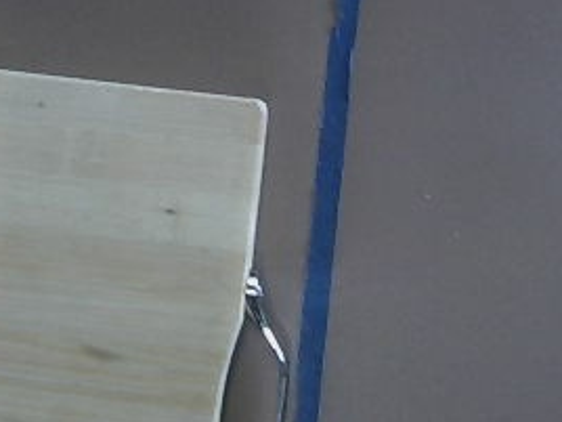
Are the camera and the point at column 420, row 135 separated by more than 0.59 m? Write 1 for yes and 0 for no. 0
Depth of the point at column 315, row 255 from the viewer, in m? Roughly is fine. 0.37
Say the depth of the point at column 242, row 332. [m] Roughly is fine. 0.38
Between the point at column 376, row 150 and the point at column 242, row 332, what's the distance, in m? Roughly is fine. 0.09
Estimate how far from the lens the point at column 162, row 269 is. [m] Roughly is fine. 0.37
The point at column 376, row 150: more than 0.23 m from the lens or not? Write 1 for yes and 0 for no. 1
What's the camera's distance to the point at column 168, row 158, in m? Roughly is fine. 0.36
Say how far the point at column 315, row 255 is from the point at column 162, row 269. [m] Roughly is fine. 0.06
